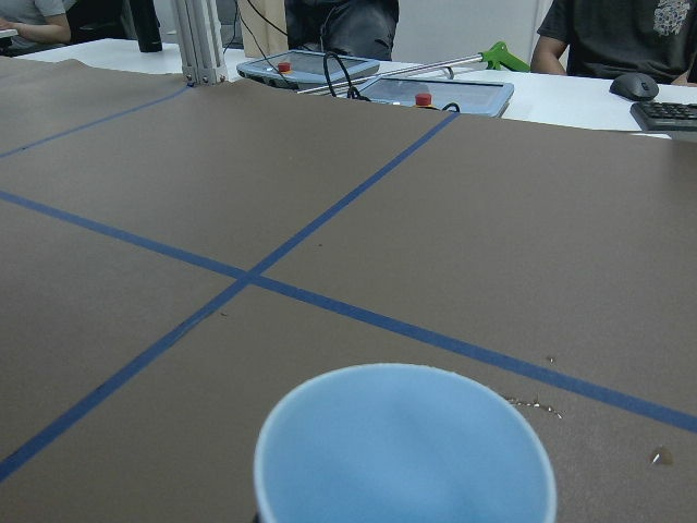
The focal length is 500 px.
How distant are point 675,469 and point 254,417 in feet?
0.60

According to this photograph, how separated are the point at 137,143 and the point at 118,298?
12.06 inches

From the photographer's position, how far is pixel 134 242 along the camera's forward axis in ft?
1.25

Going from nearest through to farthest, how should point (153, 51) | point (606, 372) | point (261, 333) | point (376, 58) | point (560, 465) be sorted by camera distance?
point (560, 465), point (606, 372), point (261, 333), point (376, 58), point (153, 51)

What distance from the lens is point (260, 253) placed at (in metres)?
0.36

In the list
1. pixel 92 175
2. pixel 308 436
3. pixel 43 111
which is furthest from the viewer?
pixel 43 111

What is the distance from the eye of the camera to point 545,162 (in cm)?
48.3

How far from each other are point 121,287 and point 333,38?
143.9 centimetres

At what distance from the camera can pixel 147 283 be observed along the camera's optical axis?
0.34 m

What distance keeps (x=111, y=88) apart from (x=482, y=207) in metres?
0.65

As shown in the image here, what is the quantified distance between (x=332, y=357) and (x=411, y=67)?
110.9cm

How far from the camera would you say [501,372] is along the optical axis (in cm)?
25.7

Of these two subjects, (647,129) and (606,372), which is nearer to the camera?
(606,372)

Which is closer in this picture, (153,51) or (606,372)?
(606,372)

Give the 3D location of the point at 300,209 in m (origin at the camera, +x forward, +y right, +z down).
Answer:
(0.418, -0.041, -0.041)

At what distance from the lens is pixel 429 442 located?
0.16m

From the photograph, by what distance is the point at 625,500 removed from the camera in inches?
7.77

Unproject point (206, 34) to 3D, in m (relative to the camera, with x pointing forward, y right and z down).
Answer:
(0.715, -0.203, -0.321)

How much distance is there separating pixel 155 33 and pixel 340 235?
151.6 centimetres

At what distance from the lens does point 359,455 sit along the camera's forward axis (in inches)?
6.08

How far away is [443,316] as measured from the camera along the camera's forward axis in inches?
11.67

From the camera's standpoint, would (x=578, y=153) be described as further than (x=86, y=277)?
Yes

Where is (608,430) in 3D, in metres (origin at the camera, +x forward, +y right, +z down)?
(0.226, 0.117, 0.077)
